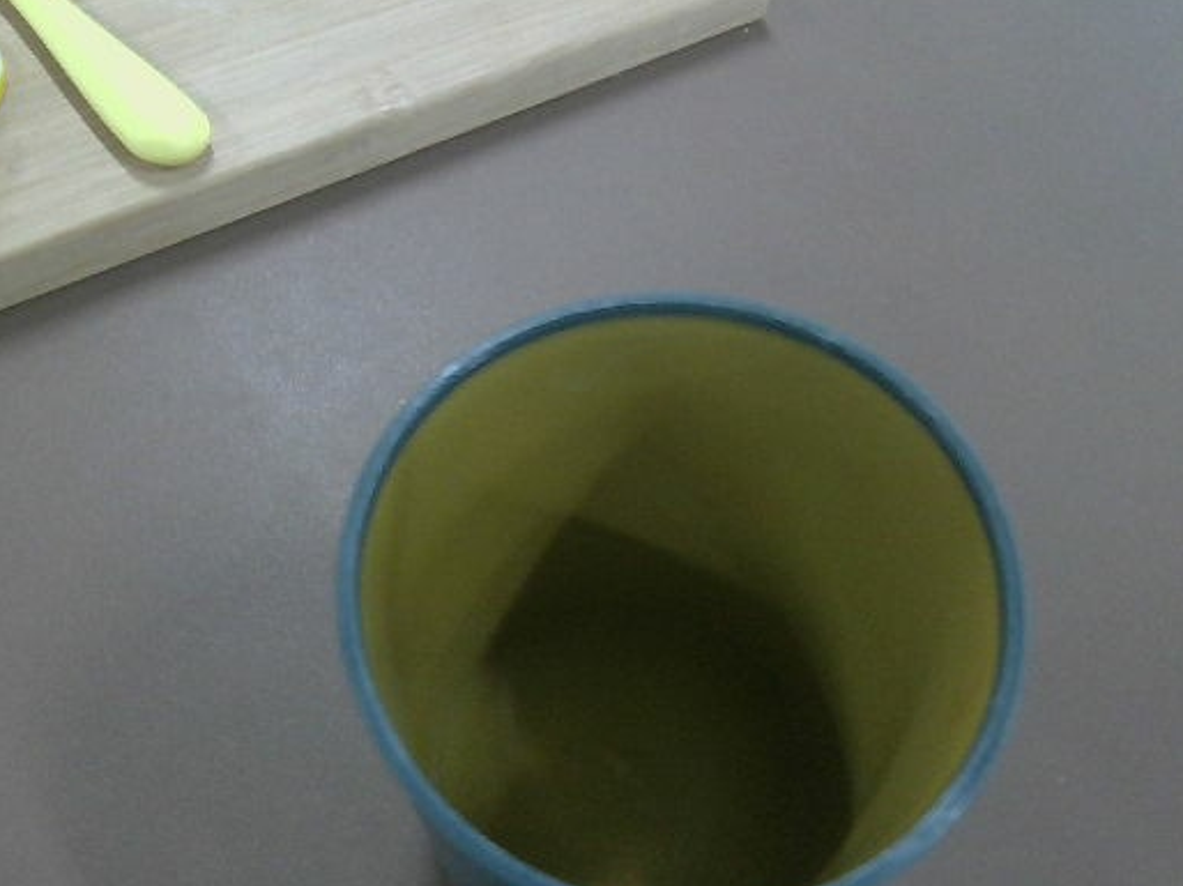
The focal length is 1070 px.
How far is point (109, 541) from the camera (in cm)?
23.7
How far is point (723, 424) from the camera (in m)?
0.168
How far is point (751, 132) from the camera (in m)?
0.333
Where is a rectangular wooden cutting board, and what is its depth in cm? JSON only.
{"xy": [339, 40], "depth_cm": 31.1}
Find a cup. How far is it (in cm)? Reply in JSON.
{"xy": [680, 581], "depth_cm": 20.6}
